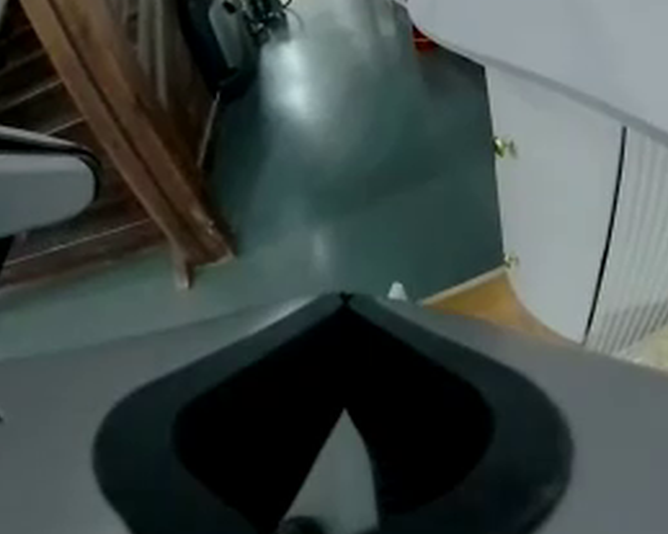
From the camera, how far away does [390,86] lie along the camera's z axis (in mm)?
1782

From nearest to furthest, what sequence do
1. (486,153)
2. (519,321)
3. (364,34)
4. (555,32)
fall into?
(555,32) → (519,321) → (486,153) → (364,34)

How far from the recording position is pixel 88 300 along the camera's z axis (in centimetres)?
143.5

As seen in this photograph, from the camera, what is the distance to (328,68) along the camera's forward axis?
7.021ft

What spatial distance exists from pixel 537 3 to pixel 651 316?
0.438 meters

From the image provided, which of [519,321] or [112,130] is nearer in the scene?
[519,321]

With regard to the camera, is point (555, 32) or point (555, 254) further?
point (555, 254)

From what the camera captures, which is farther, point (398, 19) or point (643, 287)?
point (398, 19)

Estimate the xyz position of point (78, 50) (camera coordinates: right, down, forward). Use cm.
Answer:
(-64.3, -47.4, 75.9)

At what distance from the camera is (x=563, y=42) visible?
223mm

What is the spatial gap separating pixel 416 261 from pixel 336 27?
2.336 meters

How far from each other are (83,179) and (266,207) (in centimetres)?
136.0

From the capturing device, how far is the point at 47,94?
1590 millimetres

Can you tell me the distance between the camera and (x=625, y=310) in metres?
0.473

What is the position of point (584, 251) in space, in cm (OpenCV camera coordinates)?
(29.5, -0.1, 42.9)

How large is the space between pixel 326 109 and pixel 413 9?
5.088 feet

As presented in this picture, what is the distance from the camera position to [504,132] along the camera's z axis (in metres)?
0.418

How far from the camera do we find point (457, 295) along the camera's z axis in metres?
0.813

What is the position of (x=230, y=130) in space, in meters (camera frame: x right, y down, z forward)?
(-0.567, -0.704, 1.981)

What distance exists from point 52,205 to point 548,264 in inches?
21.46

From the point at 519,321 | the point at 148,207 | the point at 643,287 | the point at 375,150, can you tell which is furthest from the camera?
the point at 375,150

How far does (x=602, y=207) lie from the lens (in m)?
0.358

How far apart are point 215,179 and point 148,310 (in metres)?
0.675
